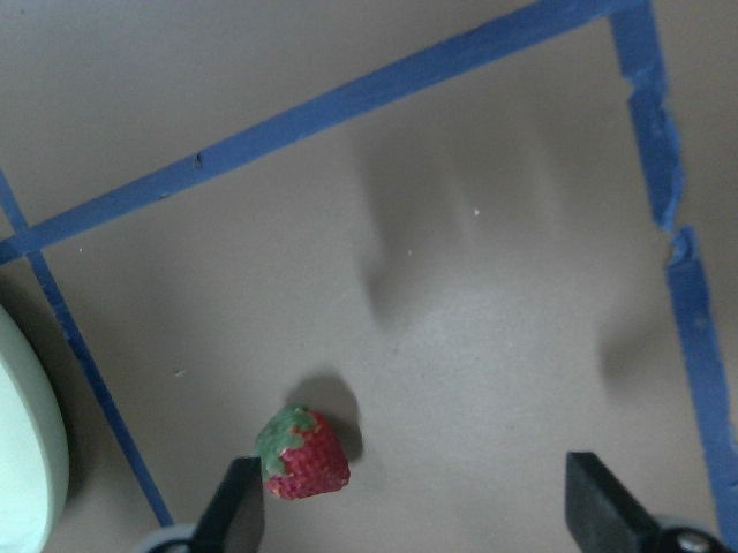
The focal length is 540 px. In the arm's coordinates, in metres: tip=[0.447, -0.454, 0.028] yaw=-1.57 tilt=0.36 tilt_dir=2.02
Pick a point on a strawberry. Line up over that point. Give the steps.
Strawberry: at (298, 446)
Going straight down, the gripper lands at: (435, 418)
Error right in the picture ≈ -0.046 m
Error up in the picture ≈ -0.010 m
Picture right, in the arm's axes = (cos(yaw), sin(yaw)) = (cos(-1.57), sin(-1.57)) = (0.001, -1.000)
Picture up, in the arm's axes = (-sin(yaw), cos(yaw)) = (1.000, 0.001)
Move = error right × picture right + error up × picture up = -0.046 × (0.001, -1.000) + (-0.010) × (1.000, 0.001) = (-0.010, 0.046) m
New position = tip + move = (0.447, -0.454) + (-0.010, 0.046) = (0.437, -0.408) m
Length of the move = √((-0.010)² + 0.046²) = 0.047 m
Lined up to begin with (within 0.02 m)? 0.047 ≥ 0.02, so no
